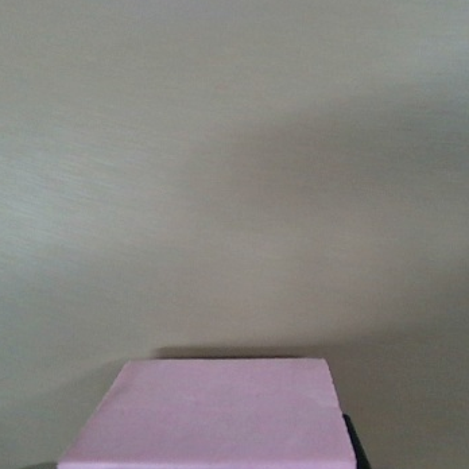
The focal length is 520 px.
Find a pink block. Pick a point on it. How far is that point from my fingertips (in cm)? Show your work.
Where the fingertips would meet: at (224, 452), depth ≈ 16.4 cm
Pink block: at (209, 457), depth ≈ 11.0 cm
Forward = object depth − fingertip depth = 11.0 − 16.4 = -5.4 cm
Right of the fingertips ≈ 0.0 cm
Down from the fingertips ≈ -2.0 cm
Straight-line distance = √(forward² + right² + down²) = √((-5.4)² + 0.0² + (-2.0)²) = 5.8 cm
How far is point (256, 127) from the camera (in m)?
0.17
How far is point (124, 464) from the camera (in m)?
0.11
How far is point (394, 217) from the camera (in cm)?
17.0
